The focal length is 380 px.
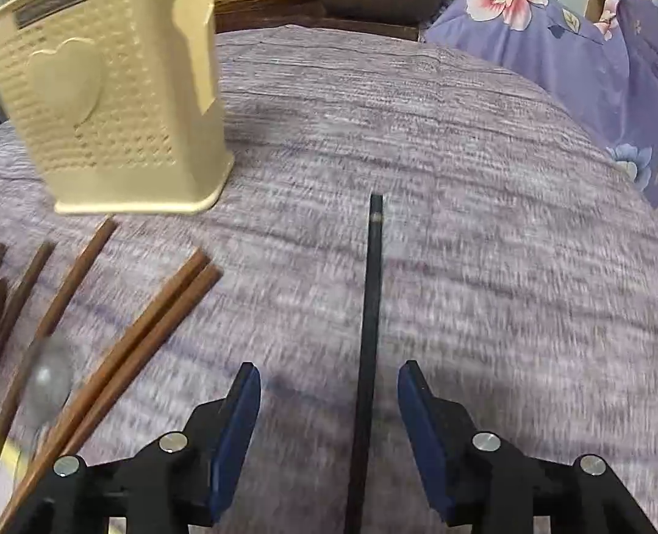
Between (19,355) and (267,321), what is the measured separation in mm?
143

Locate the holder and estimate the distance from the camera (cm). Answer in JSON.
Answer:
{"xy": [109, 108], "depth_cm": 15.8}

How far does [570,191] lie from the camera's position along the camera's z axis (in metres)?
0.228

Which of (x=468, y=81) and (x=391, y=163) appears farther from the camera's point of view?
(x=468, y=81)

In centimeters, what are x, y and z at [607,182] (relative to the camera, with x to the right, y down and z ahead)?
(22.4, -7.0, 23.6)

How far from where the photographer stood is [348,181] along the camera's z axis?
22.9 cm

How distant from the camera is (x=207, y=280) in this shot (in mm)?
176

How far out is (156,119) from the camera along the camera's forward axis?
6.49 inches

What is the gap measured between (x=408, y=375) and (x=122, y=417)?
0.118m

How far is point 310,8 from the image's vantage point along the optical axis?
1.967 ft

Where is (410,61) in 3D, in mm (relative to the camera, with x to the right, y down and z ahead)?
(92, -233, 372)

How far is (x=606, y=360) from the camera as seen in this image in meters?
0.144

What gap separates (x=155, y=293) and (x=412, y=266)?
5.12 inches

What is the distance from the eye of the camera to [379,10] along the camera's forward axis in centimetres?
52.0

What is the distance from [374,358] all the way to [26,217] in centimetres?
27.1

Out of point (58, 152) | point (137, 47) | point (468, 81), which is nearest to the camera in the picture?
point (137, 47)

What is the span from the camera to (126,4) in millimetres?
113

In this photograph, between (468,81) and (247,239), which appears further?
(468,81)
